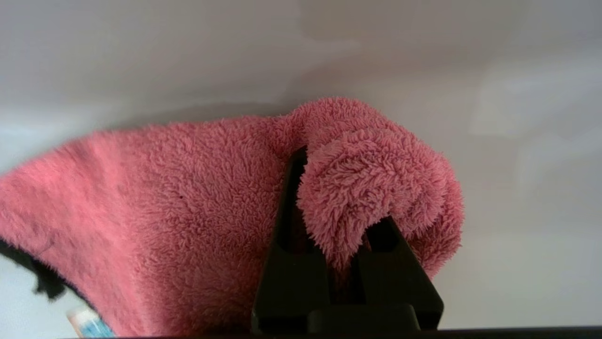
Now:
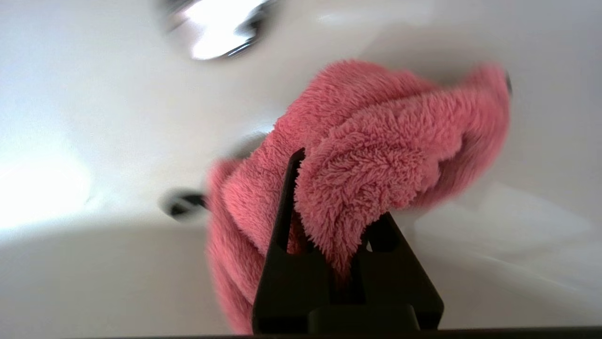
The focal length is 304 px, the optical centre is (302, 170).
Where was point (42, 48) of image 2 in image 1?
out of view
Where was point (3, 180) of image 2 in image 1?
out of view
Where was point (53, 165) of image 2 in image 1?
out of view
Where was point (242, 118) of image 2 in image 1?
out of view
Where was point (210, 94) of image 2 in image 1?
out of view
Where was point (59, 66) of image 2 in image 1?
out of view
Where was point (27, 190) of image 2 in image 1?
out of view
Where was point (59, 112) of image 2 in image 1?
out of view
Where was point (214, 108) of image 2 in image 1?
out of view
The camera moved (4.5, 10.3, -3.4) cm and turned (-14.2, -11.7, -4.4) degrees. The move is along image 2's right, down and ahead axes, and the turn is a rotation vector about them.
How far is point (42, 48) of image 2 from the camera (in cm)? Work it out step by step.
Same point in image 1: out of view, so can't triangulate
Estimated depth ≈ 21.8 cm
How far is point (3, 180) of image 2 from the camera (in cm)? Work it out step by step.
Same point in image 1: out of view, so can't triangulate
Estimated depth ≈ 25.0 cm
